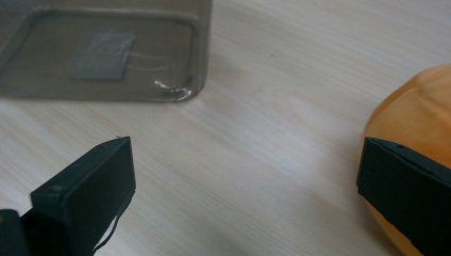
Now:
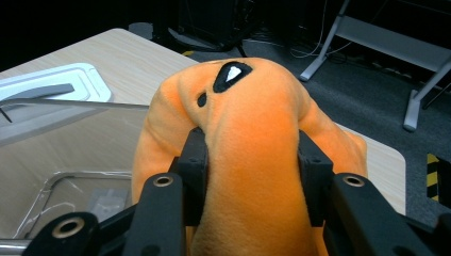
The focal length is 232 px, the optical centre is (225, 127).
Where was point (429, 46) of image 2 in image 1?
out of view
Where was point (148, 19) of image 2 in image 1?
out of view
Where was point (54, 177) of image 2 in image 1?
[34, 14]
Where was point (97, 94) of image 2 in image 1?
out of view
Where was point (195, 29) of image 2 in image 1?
out of view
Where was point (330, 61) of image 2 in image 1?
out of view
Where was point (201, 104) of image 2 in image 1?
moved
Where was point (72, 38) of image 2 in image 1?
out of view
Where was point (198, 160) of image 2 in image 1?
moved
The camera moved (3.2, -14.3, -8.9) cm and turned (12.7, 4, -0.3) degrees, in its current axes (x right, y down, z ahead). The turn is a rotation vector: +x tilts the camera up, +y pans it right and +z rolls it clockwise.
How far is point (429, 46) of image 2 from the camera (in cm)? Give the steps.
Match in image 1: out of view, so can't triangulate
Depth ≈ 150.1 cm
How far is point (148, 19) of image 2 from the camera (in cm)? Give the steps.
Match in image 1: out of view, so can't triangulate
Depth ≈ 175.3 cm
